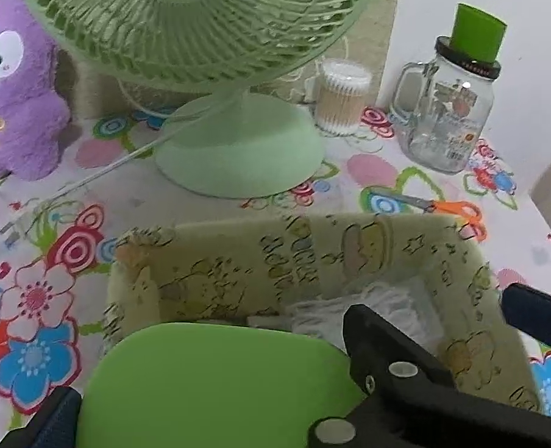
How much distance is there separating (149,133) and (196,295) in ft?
0.859

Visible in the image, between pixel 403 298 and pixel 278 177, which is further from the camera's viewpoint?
pixel 278 177

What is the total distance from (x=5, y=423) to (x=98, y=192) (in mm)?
228

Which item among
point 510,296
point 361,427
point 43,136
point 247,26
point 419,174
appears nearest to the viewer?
point 361,427

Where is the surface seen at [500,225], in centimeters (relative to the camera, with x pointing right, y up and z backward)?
(24.7, 0.8, -35.8)

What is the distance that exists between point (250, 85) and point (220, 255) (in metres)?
0.137

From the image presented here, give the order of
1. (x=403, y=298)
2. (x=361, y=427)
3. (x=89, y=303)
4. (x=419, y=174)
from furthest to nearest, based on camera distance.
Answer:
(x=419, y=174), (x=89, y=303), (x=403, y=298), (x=361, y=427)

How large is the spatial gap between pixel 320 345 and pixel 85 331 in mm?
197

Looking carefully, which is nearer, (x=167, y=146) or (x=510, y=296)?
(x=510, y=296)

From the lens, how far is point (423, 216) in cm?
20.3

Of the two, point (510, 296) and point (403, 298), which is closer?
point (510, 296)

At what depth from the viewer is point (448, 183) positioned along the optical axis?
1.288 feet

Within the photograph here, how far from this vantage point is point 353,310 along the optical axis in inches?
4.68

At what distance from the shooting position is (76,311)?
24.6cm

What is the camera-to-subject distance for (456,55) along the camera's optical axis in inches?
12.23

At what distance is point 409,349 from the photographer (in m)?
0.090

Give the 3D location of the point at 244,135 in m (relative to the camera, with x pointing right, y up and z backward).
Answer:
(-0.028, 0.088, -0.363)

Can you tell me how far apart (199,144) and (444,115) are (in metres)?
0.252

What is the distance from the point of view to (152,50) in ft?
0.663

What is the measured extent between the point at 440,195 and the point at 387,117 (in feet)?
0.494

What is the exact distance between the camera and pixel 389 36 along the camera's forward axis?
424 mm

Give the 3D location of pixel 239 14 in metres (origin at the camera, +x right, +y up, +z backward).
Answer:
(-0.015, 0.118, -0.185)

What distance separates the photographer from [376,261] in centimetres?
21.5
